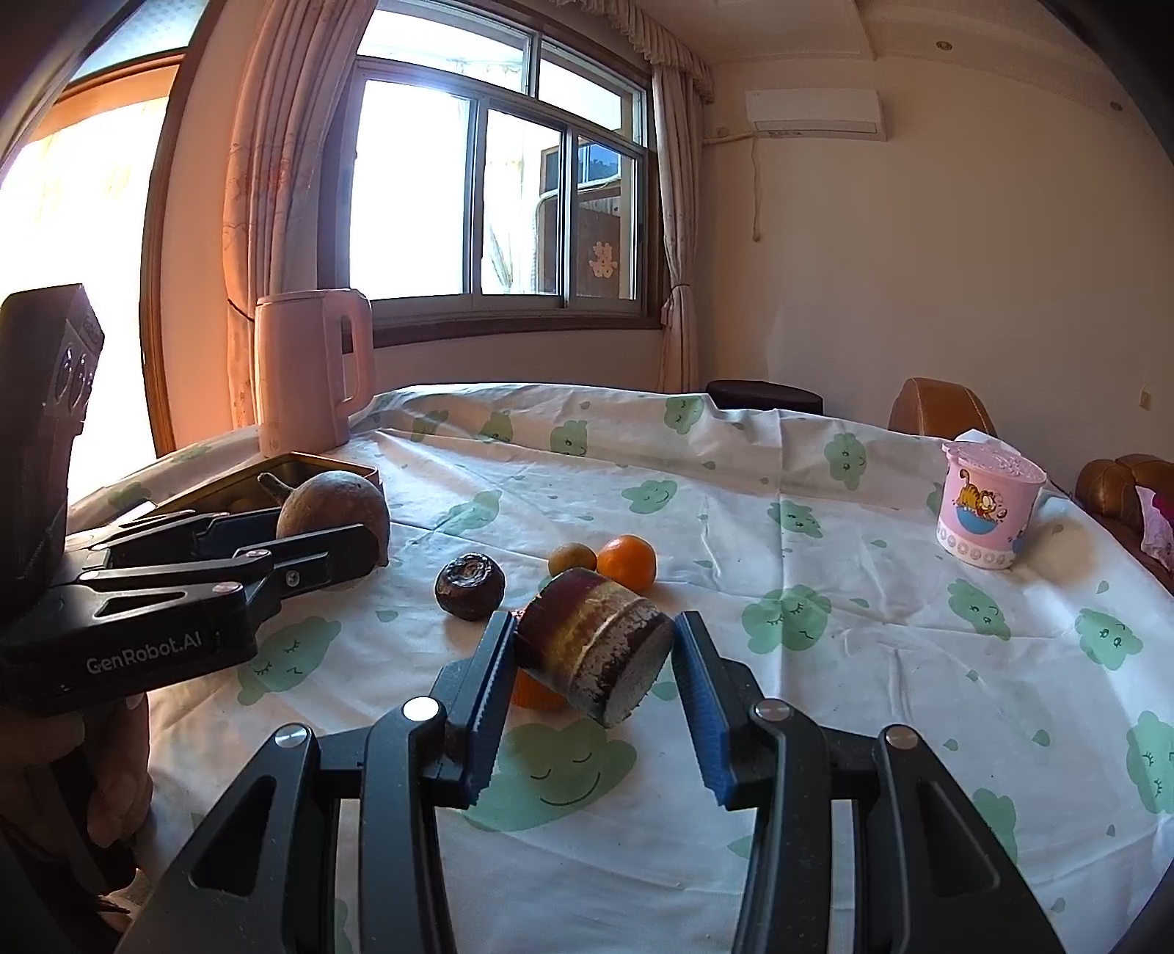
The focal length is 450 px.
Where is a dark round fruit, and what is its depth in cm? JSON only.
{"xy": [470, 588], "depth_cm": 22.2}
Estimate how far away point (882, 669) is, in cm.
18.1
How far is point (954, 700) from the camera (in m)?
0.15
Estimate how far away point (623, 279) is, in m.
2.21
